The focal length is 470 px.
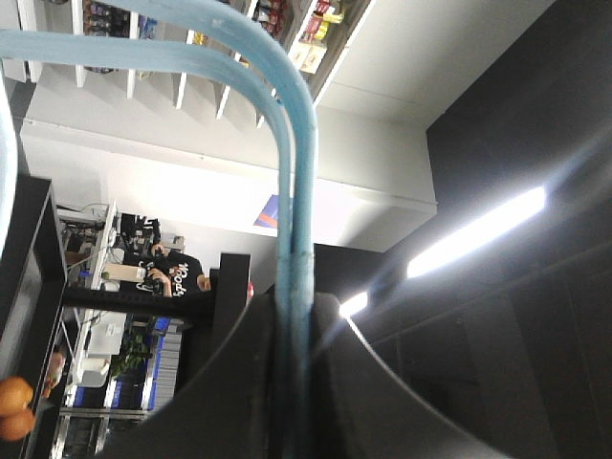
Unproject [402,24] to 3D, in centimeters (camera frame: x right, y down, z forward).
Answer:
(71.0, -122.0, 314.6)

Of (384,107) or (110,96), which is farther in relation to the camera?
(384,107)

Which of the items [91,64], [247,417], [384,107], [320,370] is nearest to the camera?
[247,417]

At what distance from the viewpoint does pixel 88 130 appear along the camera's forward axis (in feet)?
10.25

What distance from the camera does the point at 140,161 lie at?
10.470 ft

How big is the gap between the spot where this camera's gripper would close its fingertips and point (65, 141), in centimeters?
330.2

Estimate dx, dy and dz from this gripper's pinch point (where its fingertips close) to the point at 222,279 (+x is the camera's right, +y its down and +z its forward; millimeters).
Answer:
(-229, 195, 1372)

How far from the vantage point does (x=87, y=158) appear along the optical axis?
125.29 inches

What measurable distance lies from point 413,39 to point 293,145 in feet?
11.36

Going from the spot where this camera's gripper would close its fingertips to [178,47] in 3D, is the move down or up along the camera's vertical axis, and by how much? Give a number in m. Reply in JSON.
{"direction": "up", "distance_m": 0.071}

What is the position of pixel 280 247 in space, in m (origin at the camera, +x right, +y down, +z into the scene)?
(-0.003, 0.009, 0.114)

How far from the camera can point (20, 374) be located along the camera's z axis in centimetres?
147.0

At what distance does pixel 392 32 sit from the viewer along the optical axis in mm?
3206

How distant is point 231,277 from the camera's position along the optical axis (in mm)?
1525

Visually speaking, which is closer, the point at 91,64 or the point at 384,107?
the point at 91,64

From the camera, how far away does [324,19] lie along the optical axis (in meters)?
2.64

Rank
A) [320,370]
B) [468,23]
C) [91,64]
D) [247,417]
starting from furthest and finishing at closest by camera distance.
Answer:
[468,23] > [91,64] > [320,370] > [247,417]

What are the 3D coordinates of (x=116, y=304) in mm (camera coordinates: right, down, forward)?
(-658, 354, 1749)

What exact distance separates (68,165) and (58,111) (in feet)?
1.23

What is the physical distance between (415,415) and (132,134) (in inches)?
132.98

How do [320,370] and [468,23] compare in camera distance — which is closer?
[320,370]

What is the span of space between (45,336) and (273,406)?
1695 mm

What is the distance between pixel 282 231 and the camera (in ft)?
0.37

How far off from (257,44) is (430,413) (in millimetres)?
76

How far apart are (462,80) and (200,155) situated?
6.756 feet

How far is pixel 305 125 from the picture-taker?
103 millimetres

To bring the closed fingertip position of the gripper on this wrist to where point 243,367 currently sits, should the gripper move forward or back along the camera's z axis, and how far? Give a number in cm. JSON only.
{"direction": "back", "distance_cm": 3.9}
